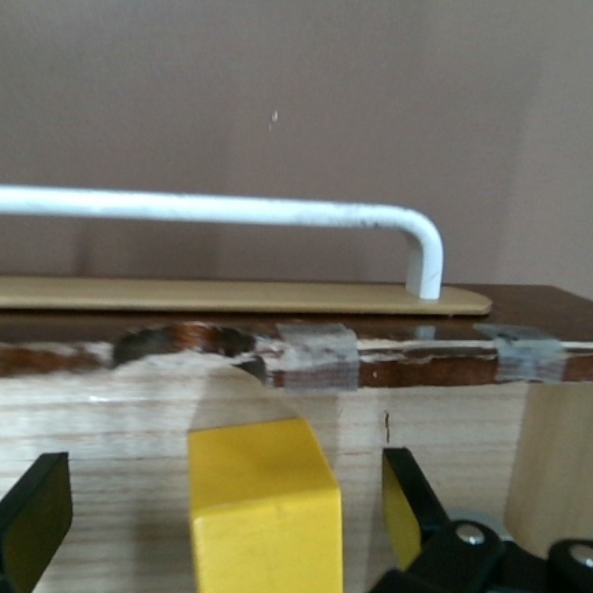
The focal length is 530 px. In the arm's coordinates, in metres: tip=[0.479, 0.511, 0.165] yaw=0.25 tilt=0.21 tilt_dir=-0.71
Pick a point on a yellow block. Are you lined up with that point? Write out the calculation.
Yellow block: at (264, 487)
Going straight down, the gripper lands at: (220, 388)
Offset right in the picture ≈ 0.012 m
Offset up in the picture ≈ -0.015 m
Picture right, in the arm's axes = (cos(yaw), sin(yaw)) = (cos(0.25), sin(0.25)) = (0.969, 0.247)
Picture up, in the arm's axes = (-sin(yaw), cos(yaw)) = (-0.247, 0.969)
Move = offset right × picture right + offset up × picture up = 0.012 × (0.969, 0.247) + (-0.015) × (-0.247, 0.969) = (0.015, -0.012) m
Target = tip + move = (0.479, 0.511) + (0.015, -0.012) = (0.494, 0.499) m
Distance to move = √(0.015² + (-0.012)²) = 0.019 m
Lined up (within 0.02 m)? 0.019 < 0.02, so yes
